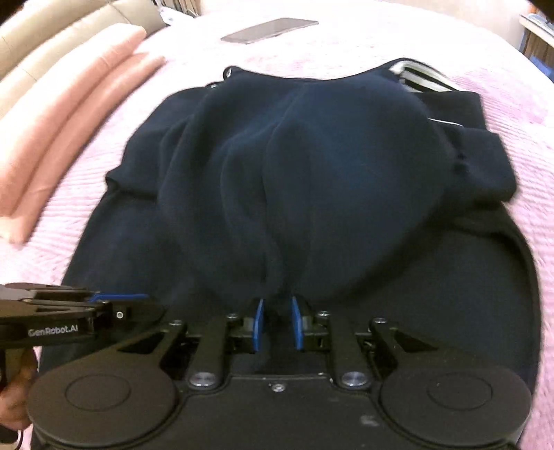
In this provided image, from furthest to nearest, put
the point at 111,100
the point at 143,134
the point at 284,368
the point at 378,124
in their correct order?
the point at 111,100 → the point at 143,134 → the point at 378,124 → the point at 284,368

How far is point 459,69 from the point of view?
346mm

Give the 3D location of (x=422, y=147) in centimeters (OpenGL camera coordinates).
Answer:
(11.3, 7.6, -17.2)

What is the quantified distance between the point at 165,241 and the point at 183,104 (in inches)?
8.36

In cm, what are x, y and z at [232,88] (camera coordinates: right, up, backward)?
(-6.0, 19.4, -27.8)

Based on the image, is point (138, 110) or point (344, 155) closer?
point (344, 155)

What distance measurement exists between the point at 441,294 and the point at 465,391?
0.482 ft

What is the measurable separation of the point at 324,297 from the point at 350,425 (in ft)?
0.451

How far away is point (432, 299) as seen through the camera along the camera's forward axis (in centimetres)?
16.7

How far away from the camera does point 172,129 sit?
0.886 feet

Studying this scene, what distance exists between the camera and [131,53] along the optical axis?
470 millimetres

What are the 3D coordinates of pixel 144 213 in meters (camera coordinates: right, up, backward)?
(-0.151, 0.034, -0.259)

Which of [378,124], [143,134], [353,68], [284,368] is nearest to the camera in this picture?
[284,368]

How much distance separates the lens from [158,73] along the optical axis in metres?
0.517

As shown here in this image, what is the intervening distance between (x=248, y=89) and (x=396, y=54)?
357 mm

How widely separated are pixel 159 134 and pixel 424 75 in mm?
355

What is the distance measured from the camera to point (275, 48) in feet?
1.475

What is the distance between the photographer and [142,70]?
0.498 m

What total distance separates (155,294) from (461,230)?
28.0cm

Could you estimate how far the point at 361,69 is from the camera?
35.8 cm

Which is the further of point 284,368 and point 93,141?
point 93,141

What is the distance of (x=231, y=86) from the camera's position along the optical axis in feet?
0.918

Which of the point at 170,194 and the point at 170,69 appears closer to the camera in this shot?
the point at 170,194
